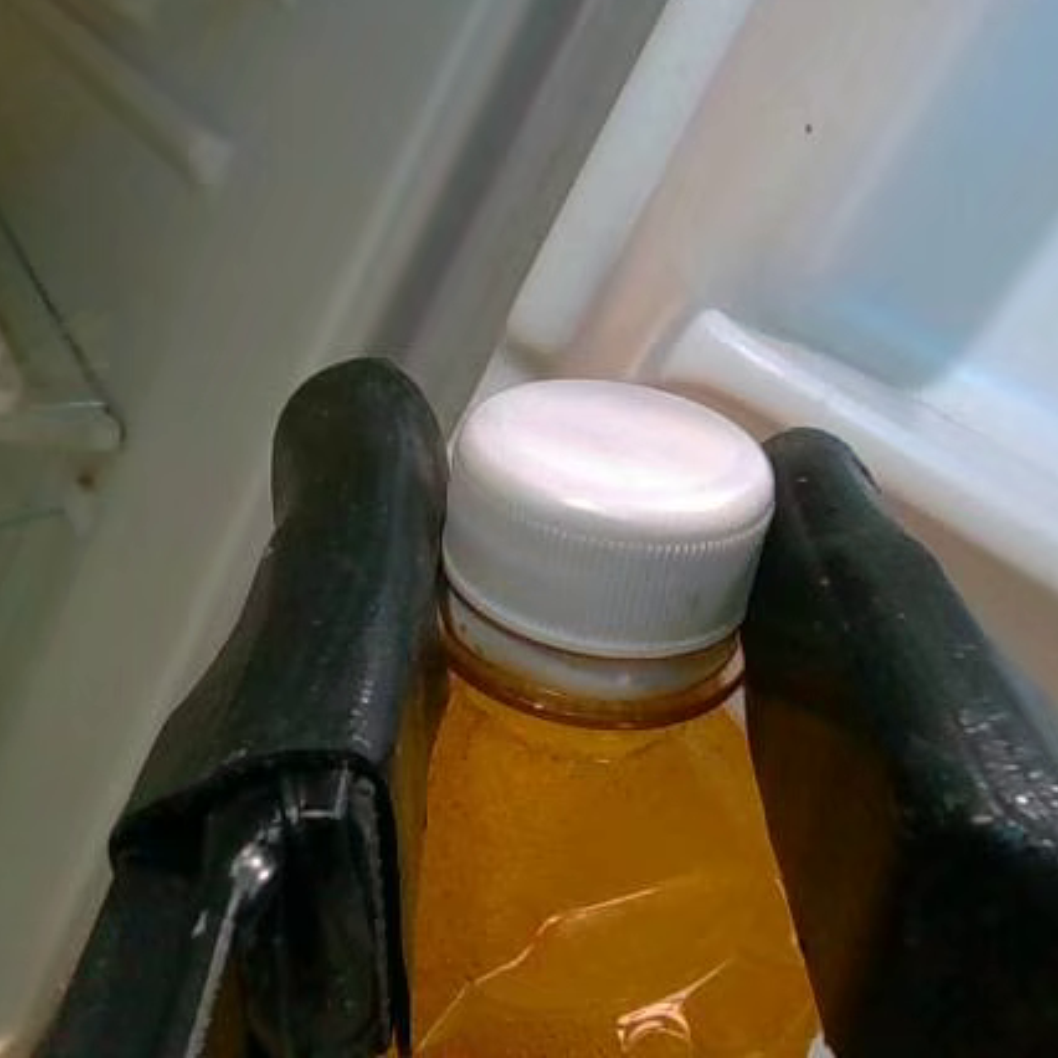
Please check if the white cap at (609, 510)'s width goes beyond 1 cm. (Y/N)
Y.
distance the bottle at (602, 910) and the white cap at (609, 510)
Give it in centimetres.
~4.2 cm.
